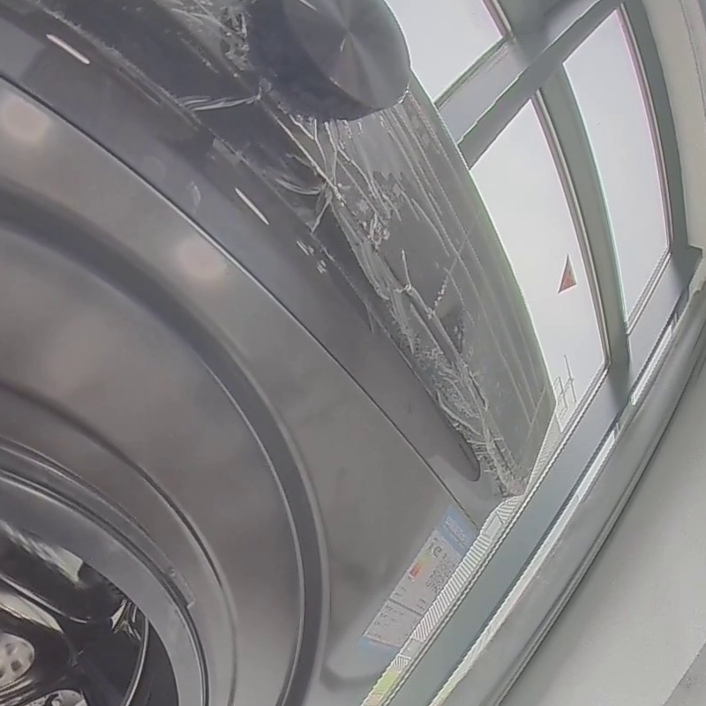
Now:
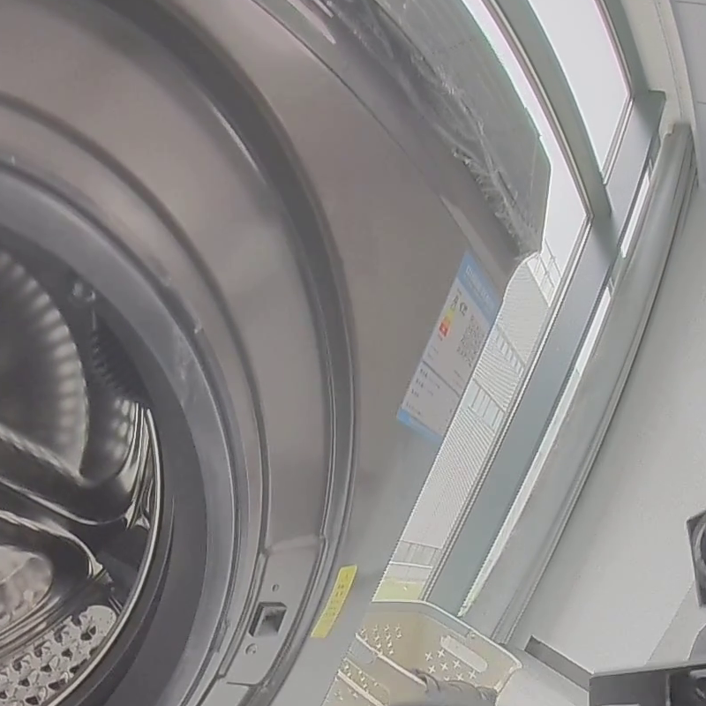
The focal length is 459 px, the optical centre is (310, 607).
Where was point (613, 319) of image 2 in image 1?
[613, 462]
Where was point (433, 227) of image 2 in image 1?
[421, 490]
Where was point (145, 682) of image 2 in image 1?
out of view
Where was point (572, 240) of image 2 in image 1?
[588, 381]
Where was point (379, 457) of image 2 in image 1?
[335, 670]
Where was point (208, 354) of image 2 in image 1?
[195, 616]
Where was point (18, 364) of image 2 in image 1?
hidden
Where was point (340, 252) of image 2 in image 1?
[326, 529]
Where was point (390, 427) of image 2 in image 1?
[350, 648]
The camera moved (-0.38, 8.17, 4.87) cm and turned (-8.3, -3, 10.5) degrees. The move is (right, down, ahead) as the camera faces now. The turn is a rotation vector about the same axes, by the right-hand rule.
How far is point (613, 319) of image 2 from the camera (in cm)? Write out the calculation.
Match in image 1: (613, 462)
Lens distortion: too large to triangulate
Estimated depth ≈ 150.4 cm
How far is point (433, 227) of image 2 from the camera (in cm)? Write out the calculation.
Match in image 1: (421, 490)
Lens distortion: too large to triangulate
Estimated depth ≈ 19.0 cm
